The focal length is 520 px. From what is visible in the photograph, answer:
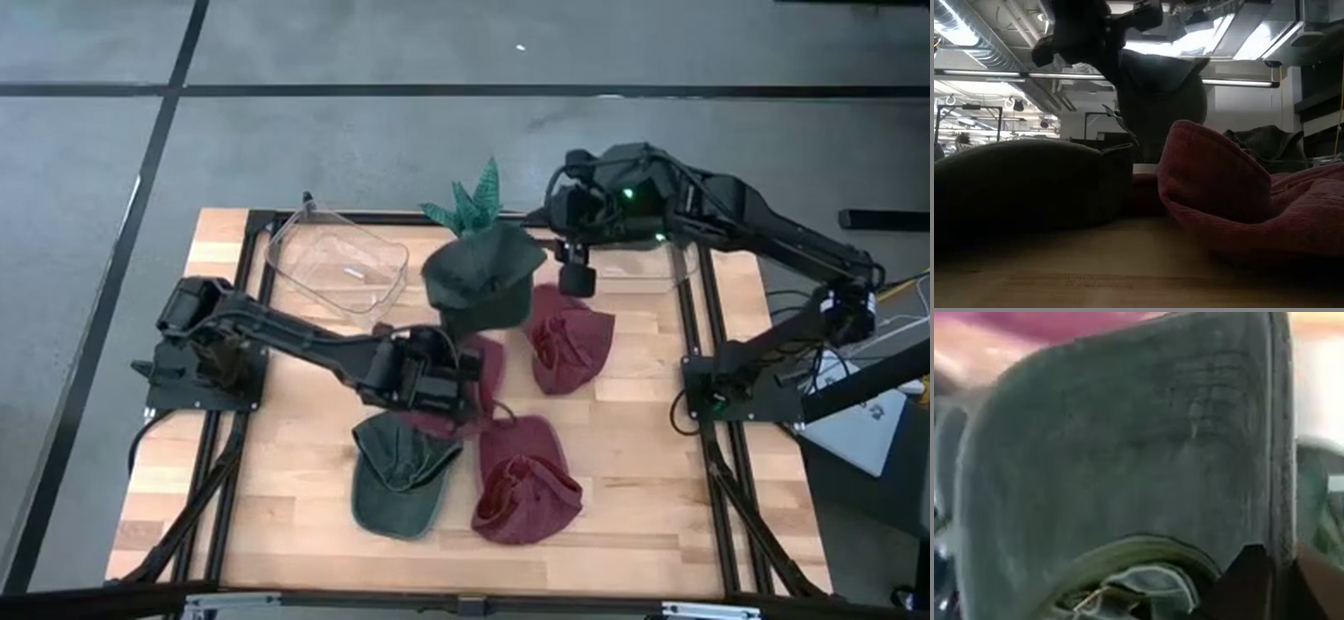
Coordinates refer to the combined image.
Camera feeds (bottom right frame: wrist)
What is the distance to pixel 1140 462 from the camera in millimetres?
183

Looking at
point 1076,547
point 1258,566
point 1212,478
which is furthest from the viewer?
point 1076,547

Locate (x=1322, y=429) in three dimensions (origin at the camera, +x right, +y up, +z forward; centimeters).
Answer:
(11.4, 2.3, 30.6)

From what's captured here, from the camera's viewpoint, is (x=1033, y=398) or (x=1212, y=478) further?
(x=1033, y=398)

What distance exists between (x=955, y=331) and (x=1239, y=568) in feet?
1.49

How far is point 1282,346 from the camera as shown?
0.11 meters

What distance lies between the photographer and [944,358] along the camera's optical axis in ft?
1.80

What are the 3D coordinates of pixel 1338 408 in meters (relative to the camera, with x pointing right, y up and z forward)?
(0.125, 0.036, 0.310)

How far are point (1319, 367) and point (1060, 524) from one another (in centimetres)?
20.6

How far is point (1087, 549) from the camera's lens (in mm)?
196

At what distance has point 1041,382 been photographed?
201 mm

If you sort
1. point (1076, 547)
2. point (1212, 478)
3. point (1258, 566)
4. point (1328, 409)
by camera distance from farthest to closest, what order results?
point (1328, 409) > point (1076, 547) > point (1212, 478) > point (1258, 566)

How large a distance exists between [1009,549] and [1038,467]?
34 mm

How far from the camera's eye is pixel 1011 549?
21.0cm

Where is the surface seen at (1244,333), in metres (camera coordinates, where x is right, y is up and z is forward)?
(0.030, 0.038, 0.146)

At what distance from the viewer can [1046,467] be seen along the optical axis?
0.664ft

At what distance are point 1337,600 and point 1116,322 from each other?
31.6 centimetres

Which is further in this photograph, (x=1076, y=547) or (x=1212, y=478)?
(x=1076, y=547)

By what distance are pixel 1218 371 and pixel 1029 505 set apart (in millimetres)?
92

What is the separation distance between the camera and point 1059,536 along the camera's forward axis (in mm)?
202

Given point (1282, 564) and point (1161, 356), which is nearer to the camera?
point (1282, 564)

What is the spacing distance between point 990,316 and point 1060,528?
0.21 m

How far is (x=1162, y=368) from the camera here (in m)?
0.18
